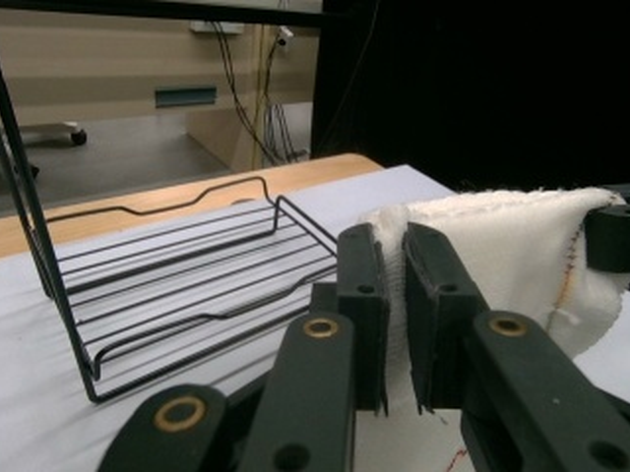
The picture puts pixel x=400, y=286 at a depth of 0.098 m.
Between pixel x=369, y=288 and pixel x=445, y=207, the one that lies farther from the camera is pixel x=445, y=207.
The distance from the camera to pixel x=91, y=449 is 0.241 m.
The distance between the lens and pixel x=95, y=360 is 0.282 m.
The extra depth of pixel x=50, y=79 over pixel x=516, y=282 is 1.068 m.
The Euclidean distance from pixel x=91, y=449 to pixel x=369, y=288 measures 0.234 m.
